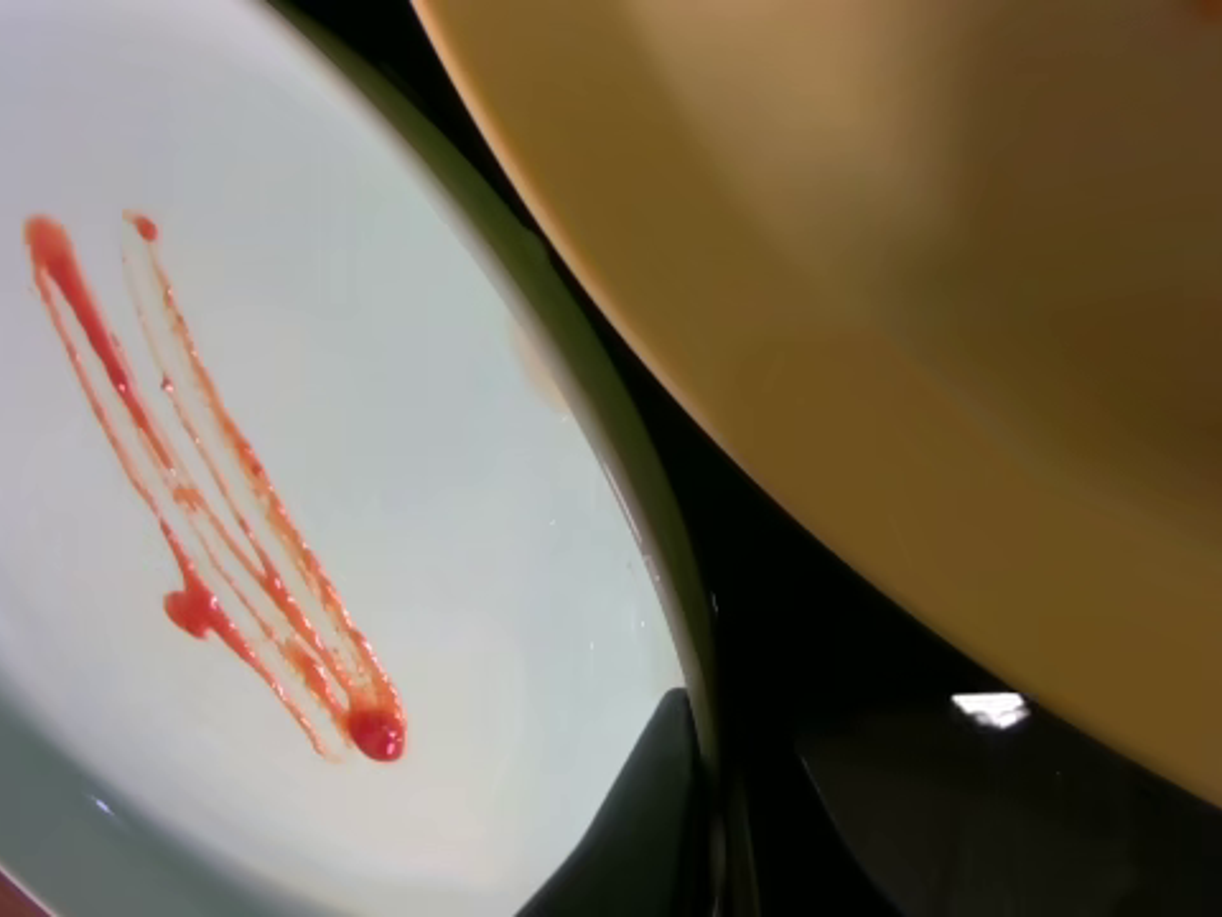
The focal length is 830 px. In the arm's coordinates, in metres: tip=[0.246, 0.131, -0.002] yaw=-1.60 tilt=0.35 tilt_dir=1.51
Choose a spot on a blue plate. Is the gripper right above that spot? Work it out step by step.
Blue plate: at (408, 380)
Where the gripper would land: (727, 711)
Offset right in the image ≈ -0.042 m
Offset up in the image ≈ 0.038 m
Image right, in the arm's axes = (cos(yaw), sin(yaw)) = (cos(-1.60), sin(-1.60)) = (-0.029, -1.000)
Image up, in the arm's axes = (-sin(yaw), cos(yaw)) = (1.000, -0.029)
Move = offset right × image right + offset up × image up = -0.042 × (-0.029, -1.000) + 0.038 × (1.000, -0.029) = (0.039, 0.041) m
Goal = tip + move = (0.246, 0.131) + (0.039, 0.041) = (0.285, 0.172) m
Distance to move = √(0.039² + 0.041²) = 0.057 m
Lined up (within 0.02 m)? 0.057 ≥ 0.02, so no
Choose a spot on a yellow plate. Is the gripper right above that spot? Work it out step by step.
Yellow plate: at (1121, 332)
Where the gripper would land: (727, 711)
Offset right in the image ≈ 0.034 m
Offset up in the image ≈ 0.052 m
Image right, in the arm's axes = (cos(yaw), sin(yaw)) = (cos(-1.60), sin(-1.60)) = (-0.029, -1.000)
Image up, in the arm's axes = (-sin(yaw), cos(yaw)) = (1.000, -0.029)
Move = offset right × image right + offset up × image up = 0.034 × (-0.029, -1.000) + 0.052 × (1.000, -0.029) = (0.051, -0.036) m
Goal = tip + move = (0.246, 0.131) + (0.051, -0.036) = (0.297, 0.095) m
Distance to move = √(0.051² + (-0.036)²) = 0.062 m
Lined up (within 0.02 m)? 0.062 ≥ 0.02, so no
